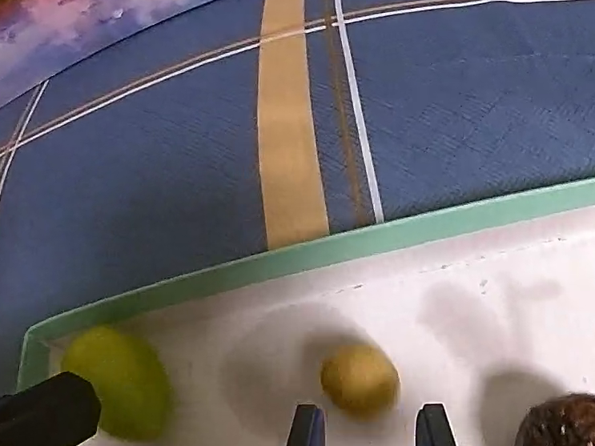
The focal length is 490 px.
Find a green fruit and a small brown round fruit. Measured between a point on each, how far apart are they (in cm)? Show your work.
Green fruit: at (123, 370), depth: about 15.1 cm
Small brown round fruit: at (359, 377), depth: about 15.1 cm
Gap across the image: about 8.0 cm
Depth gap = 15.1 - 15.1 = 0.0 cm
Total distance = sqrt(gap across the image^2 + depth gap^2) = sqrt(8.0^2 + 0.0^2) = 8.0 cm
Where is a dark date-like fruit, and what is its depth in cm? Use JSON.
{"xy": [572, 442], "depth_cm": 11.9}
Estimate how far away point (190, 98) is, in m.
0.237
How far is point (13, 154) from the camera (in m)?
0.268
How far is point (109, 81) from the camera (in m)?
0.269
